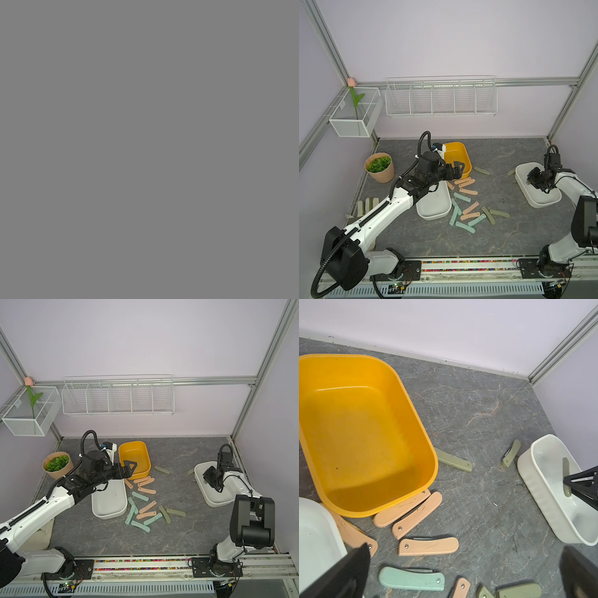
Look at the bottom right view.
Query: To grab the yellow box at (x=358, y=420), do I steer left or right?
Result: Left.
